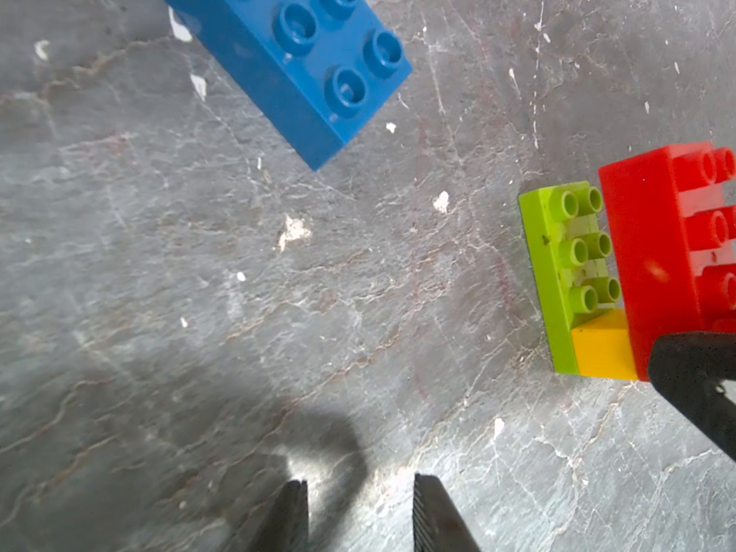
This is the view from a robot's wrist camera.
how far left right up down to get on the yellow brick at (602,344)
Right 8.0 centimetres / up 1.1 centimetres.

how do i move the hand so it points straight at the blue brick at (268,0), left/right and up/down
Left 2.0 centimetres / up 9.9 centimetres.

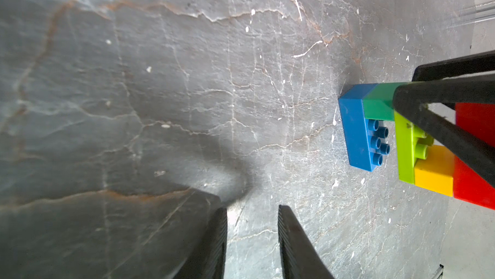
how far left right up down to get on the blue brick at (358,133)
Right 8.7 centimetres / up 0.7 centimetres.

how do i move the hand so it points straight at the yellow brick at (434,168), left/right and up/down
Right 12.3 centimetres / up 0.3 centimetres.

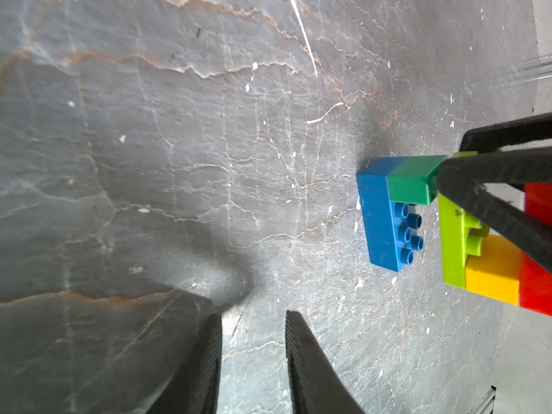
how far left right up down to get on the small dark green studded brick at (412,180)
Right 8.3 centimetres / up 4.1 centimetres.

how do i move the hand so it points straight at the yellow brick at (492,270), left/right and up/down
Right 12.1 centimetres / up 0.5 centimetres.

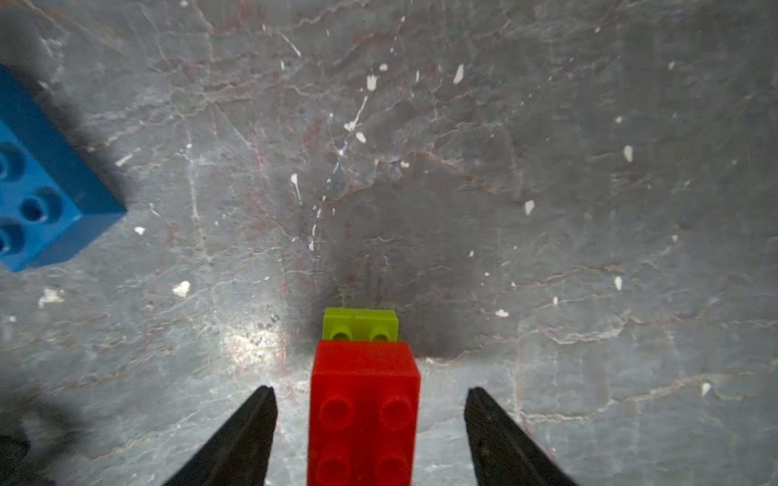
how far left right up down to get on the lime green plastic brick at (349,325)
Left 1.1 centimetres / up 1.4 centimetres.

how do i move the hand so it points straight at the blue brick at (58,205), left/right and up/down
Left 10.4 centimetres / up 5.9 centimetres.

